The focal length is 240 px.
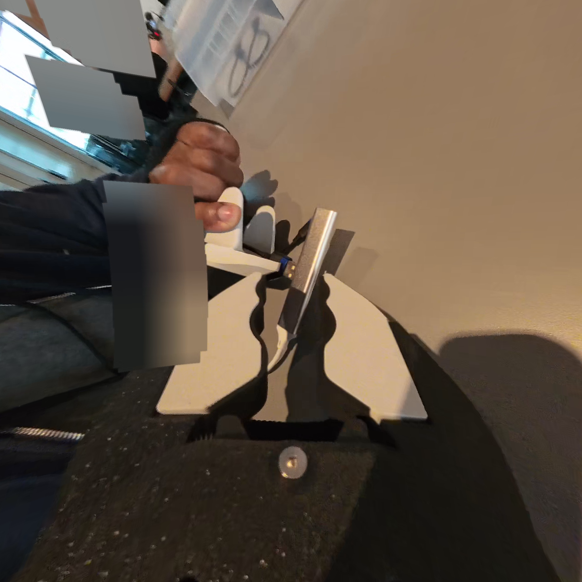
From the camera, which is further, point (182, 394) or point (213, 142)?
point (213, 142)

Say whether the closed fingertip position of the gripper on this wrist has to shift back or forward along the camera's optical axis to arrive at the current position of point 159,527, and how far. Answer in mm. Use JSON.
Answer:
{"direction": "back", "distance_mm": 103}

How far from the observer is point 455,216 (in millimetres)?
130

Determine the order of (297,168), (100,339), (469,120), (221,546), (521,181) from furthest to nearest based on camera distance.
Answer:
(100,339) > (297,168) > (469,120) > (521,181) > (221,546)

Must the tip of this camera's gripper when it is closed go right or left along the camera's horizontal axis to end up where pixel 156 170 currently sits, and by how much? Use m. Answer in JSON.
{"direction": "left", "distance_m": 0.101}

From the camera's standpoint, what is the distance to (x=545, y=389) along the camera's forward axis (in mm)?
91

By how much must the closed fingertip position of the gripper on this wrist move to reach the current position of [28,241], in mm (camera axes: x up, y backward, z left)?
(51, -146, 313)

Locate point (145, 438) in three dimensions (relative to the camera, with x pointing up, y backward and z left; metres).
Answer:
(-0.034, -0.056, 0.034)

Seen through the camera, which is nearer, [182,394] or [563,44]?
[182,394]

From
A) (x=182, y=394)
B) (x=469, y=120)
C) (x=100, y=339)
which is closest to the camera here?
(x=182, y=394)

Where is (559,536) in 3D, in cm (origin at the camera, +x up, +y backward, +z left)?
(-8.0, -8.0, -8.8)

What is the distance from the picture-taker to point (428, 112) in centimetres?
15.9

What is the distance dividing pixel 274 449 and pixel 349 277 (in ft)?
0.422

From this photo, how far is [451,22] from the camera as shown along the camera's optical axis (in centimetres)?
16.6

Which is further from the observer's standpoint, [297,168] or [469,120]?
[297,168]

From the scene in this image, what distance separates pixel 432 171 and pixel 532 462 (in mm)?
146

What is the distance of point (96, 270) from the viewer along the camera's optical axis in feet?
1.064

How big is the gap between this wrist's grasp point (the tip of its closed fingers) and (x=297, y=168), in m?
0.149

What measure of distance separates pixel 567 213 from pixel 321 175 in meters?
0.159

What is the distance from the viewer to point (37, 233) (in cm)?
29.6

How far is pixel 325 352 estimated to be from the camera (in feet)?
0.265

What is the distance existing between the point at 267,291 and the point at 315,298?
0.056 metres

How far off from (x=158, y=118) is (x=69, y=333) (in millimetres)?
2112

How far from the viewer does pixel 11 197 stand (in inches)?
12.41

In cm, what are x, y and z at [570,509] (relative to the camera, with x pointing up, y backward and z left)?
(-7.2, -8.0, -9.2)

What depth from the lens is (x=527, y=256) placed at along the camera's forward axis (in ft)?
0.347

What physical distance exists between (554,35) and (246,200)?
0.841 ft
